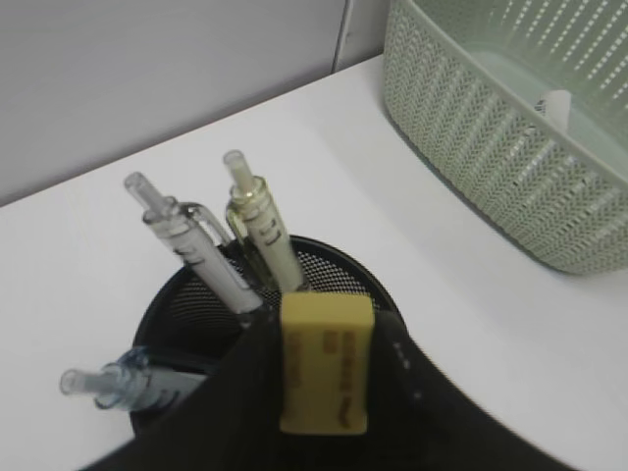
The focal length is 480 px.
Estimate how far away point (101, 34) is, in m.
0.229
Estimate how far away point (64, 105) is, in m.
0.245
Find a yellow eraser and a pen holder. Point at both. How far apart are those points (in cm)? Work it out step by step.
Yellow eraser: pixel (326, 326), depth: about 10.4 cm
Pen holder: pixel (186, 319), depth: about 15.3 cm
Offset across the image: about 4.4 cm
Depth offset = 15.3 - 10.4 = 4.9 cm
Straight-line distance = sqrt(offset across the image^2 + depth offset^2) = sqrt(4.4^2 + 4.9^2) = 6.6 cm
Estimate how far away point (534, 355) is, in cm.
25.6
